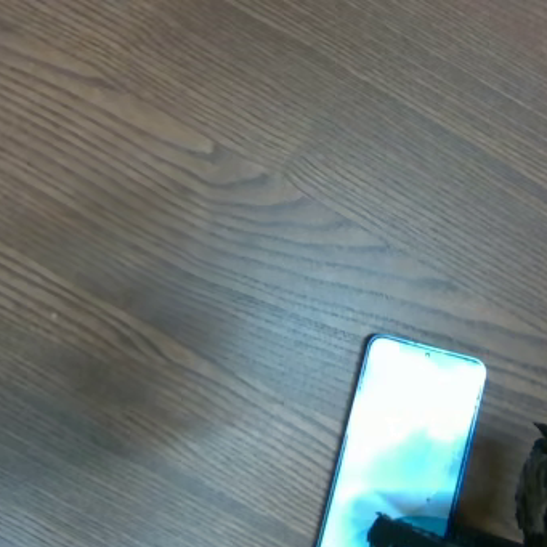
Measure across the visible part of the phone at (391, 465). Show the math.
Real size ≈ 8.3 cm
Edges: (341, 452), (460, 483)
Apparent size = √((460 − 341)² + (483 − 452)²) = 123 px
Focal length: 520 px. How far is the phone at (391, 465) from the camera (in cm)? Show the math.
Distance = focal length × real size / apparent size = 520 × 8.3 / 123 = 35.1 cm
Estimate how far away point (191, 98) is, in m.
0.337
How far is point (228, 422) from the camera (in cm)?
33.1
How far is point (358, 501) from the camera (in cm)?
33.2
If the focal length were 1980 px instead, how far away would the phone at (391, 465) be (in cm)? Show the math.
Distance = focal length × real size / apparent size = 1980 × 8.3 / 123 = 133.6 cm
